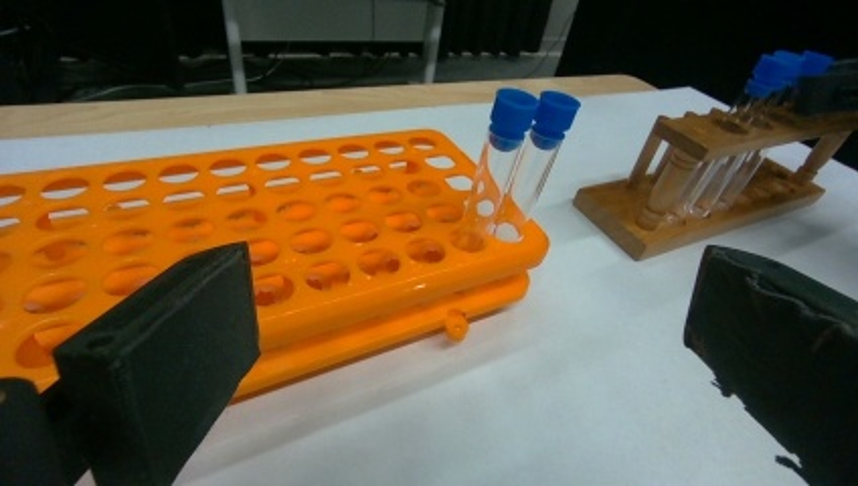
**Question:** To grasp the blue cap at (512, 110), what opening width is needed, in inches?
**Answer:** 0.6 in

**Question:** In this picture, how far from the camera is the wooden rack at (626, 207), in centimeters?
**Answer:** 31.3 cm

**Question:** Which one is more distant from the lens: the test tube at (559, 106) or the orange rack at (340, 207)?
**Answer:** the orange rack

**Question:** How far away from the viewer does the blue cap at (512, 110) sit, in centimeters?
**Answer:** 15.7 cm

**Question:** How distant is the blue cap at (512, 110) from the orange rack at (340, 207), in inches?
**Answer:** 3.9 in

